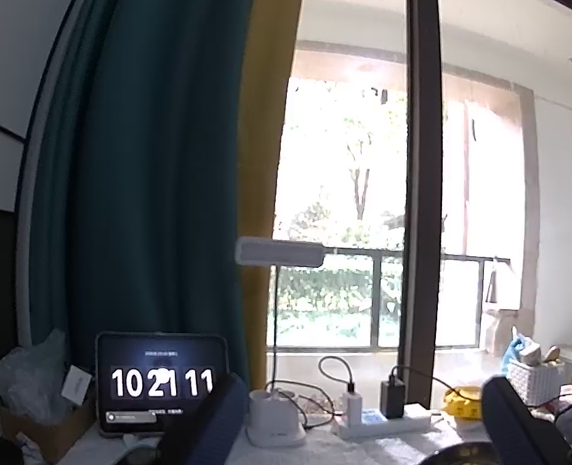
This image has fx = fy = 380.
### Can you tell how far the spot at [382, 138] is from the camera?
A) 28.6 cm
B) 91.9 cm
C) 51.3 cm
B

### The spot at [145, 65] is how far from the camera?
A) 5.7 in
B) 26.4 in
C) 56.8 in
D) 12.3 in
B

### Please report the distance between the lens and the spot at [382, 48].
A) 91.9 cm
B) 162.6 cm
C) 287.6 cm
A

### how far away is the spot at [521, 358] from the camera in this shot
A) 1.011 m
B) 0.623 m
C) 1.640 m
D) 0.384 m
B

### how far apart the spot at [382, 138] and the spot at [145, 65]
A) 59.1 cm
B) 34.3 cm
A

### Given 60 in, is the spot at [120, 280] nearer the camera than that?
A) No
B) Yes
B

